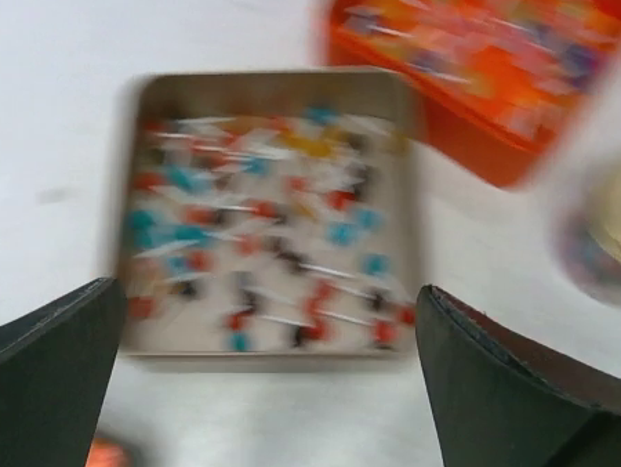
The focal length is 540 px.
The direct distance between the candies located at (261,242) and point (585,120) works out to 253mm.
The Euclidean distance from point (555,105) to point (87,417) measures 378mm.
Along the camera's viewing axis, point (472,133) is 345mm out.
